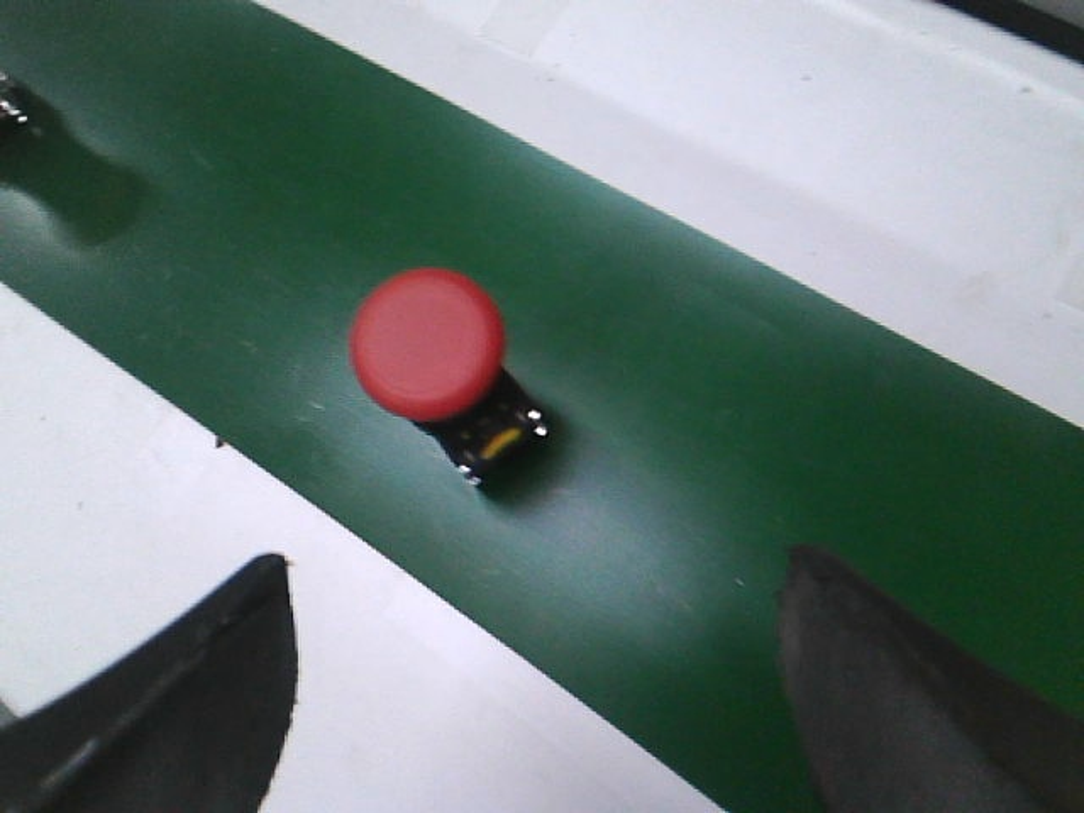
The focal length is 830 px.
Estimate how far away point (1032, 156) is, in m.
0.359
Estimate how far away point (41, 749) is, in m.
0.069
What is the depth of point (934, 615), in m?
0.238
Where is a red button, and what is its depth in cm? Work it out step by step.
Pixel: (427, 337)
Edges: (351, 344), (503, 344)
Apparent span = 503 − 351 = 152 px
True span ≈ 3.7 cm
Distance = focal length × true span ÷ apparent span = 830 × 3.7 ÷ 152 = 20.2 cm
